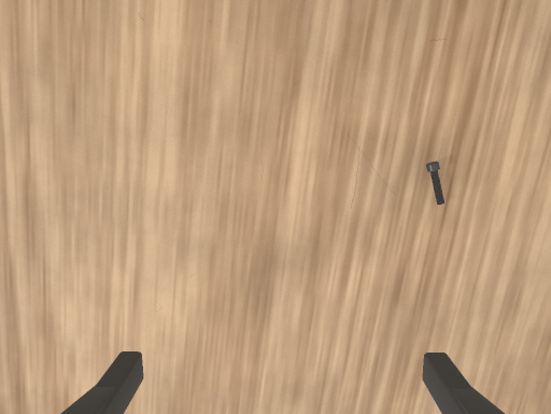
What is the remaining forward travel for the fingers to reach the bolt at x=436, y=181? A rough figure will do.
Only counting the approach direction, the bolt at x=436, y=181 is forward of the fingertip plane by 0.13 metres.
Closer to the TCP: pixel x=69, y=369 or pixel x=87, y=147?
Comparing pixel x=69, y=369 with pixel x=87, y=147, the fingertips are nearer to pixel x=87, y=147.
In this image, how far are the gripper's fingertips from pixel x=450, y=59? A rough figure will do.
The separation between the fingertips and pixel x=450, y=59 measures 0.21 metres.
